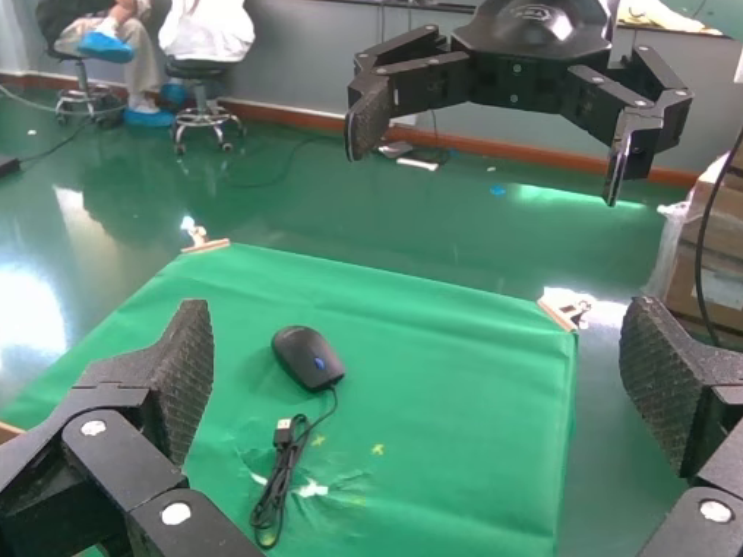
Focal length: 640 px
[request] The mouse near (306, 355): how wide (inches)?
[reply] 2.2 in.
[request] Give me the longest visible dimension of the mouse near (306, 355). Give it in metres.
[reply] 0.092 m.
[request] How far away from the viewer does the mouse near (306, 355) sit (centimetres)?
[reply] 73.2 cm.
